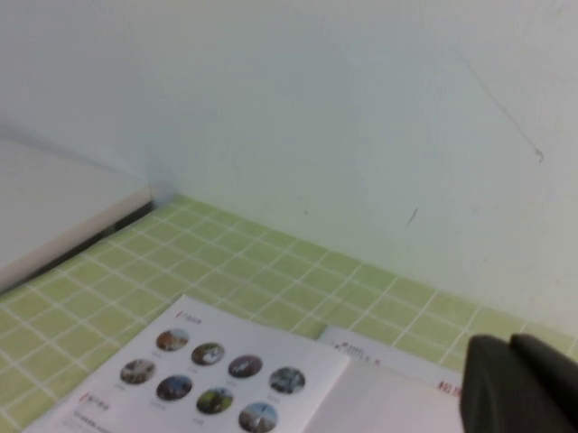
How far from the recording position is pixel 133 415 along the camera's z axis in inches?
19.11

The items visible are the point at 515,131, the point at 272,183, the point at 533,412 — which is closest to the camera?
the point at 533,412

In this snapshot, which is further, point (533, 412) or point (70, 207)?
point (70, 207)

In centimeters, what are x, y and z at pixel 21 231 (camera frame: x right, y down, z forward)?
(-35.8, 0.4, 74.6)

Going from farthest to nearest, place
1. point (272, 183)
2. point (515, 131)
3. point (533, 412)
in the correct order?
point (272, 183)
point (515, 131)
point (533, 412)

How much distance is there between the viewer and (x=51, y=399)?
50.6cm

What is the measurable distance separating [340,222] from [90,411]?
0.352m

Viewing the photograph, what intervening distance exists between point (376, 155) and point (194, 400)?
0.316m

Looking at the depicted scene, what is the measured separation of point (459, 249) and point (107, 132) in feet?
1.784

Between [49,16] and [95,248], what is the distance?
1.098ft

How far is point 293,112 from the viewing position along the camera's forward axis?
0.632m

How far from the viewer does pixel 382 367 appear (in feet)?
1.694

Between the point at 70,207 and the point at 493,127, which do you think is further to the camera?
the point at 70,207

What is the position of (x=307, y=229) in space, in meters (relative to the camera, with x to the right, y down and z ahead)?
(0.027, 0.001, 0.719)

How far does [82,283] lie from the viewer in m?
0.642

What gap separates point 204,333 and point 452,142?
0.316 metres

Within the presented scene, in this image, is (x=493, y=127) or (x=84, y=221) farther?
(x=84, y=221)

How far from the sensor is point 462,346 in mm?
542

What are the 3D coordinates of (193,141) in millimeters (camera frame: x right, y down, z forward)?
(-127, -119, 747)

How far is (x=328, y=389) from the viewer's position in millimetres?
497

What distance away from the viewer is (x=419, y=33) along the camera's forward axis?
1.666 ft

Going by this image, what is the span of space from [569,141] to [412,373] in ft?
0.827

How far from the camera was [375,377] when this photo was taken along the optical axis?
50.7cm
